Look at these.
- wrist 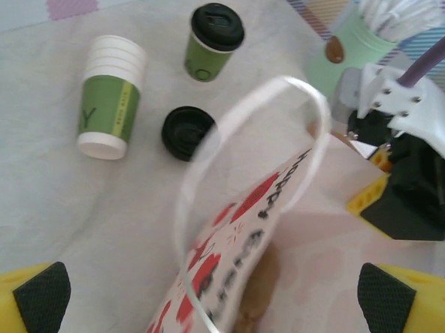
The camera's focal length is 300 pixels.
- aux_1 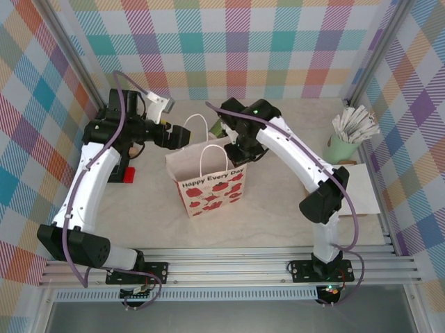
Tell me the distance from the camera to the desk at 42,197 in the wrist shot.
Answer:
14.5 in or so.
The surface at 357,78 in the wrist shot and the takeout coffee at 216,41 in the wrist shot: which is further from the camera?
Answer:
The takeout coffee at 216,41 in the wrist shot is farther.
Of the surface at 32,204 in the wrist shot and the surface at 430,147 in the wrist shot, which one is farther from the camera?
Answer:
It's the surface at 32,204 in the wrist shot.
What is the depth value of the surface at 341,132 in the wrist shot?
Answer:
Maybe 7.4 in.
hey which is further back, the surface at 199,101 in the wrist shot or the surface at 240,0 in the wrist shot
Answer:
That would be the surface at 240,0 in the wrist shot.
